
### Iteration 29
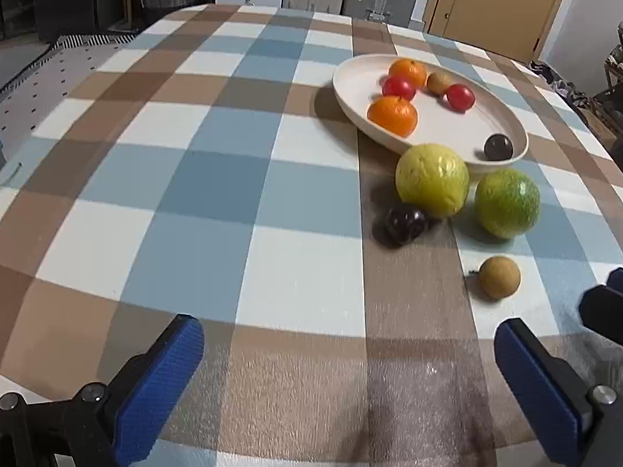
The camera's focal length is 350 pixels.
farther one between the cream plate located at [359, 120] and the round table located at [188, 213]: the cream plate

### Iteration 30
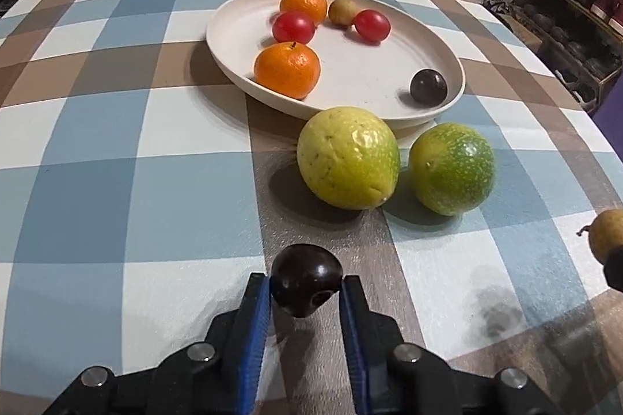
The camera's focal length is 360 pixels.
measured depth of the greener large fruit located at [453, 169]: 6 inches
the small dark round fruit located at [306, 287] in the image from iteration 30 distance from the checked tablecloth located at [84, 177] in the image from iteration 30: 5 inches
